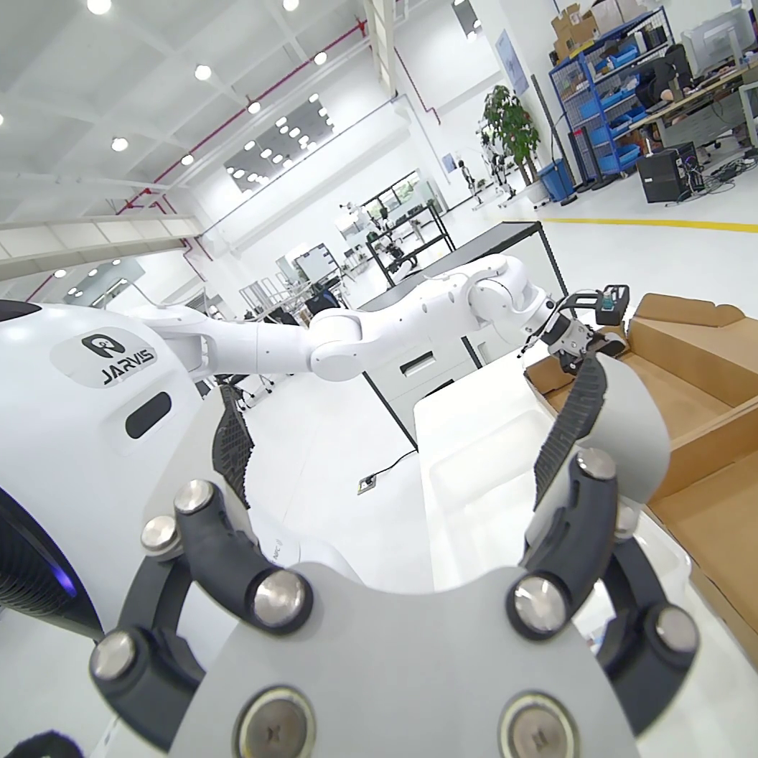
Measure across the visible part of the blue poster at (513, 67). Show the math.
Physical span ≈ 67.5 cm
Edges: (499, 35), (524, 93)
Span in pixels = sqrt((524 - 499)^2 + (93 - 35)^2) = 63 px
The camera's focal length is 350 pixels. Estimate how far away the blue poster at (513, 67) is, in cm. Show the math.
Depth = focal length * physical span / span in pixels = 350 * 67.5 / 63 = 375.0 cm
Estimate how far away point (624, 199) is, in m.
3.732
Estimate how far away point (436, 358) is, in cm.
115.8
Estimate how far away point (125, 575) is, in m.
0.300
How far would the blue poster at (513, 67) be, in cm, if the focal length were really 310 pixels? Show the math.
Depth = focal length * physical span / span in pixels = 310 * 67.5 / 63 = 332.1 cm
